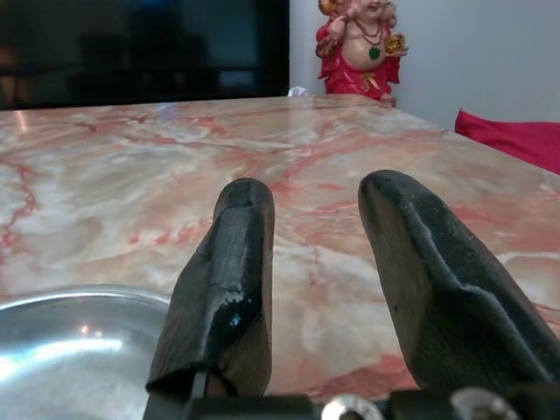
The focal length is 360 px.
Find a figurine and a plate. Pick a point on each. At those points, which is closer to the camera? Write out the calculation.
Figurine: at (360, 50), depth ≈ 119.6 cm
Plate: at (79, 345), depth ≈ 17.8 cm
Depths: 17.8 < 119.6
Closer to the camera: plate
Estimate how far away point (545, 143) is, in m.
0.82
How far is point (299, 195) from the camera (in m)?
0.36
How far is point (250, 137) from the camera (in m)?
0.55
